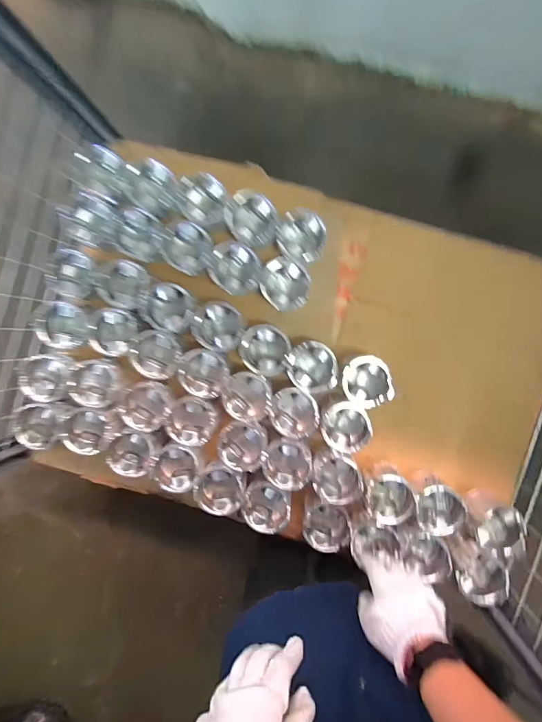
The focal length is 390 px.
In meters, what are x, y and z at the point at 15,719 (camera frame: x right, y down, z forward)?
(-0.677, 0.947, 1.086)

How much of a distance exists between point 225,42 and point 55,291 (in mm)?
741

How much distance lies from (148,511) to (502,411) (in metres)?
1.055

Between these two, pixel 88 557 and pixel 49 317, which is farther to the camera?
pixel 88 557

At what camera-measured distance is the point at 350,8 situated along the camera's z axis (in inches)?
33.29

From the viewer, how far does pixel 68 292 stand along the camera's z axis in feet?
2.493

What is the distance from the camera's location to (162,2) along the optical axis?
904 mm

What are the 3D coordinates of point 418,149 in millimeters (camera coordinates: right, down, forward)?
(405, -580, 1017)

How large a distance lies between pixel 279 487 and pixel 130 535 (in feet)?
2.387

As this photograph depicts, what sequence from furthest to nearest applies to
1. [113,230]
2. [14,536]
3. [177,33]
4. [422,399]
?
[14,536]
[177,33]
[422,399]
[113,230]

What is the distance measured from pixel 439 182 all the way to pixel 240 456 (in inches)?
36.45

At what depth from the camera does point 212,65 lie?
947 millimetres

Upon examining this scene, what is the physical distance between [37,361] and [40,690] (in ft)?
3.281

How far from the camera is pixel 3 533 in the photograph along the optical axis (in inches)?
41.56

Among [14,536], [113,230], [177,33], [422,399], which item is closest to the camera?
[113,230]

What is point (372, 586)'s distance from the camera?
20.70 inches

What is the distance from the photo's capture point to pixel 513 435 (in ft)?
2.618

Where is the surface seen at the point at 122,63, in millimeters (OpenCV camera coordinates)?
(-422, -850, 1051)

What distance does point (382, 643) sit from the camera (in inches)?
18.52

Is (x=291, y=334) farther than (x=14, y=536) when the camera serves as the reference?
No

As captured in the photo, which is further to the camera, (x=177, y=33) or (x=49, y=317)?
(x=177, y=33)

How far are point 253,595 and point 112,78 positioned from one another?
138.4cm

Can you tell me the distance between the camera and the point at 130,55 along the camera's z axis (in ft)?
3.417
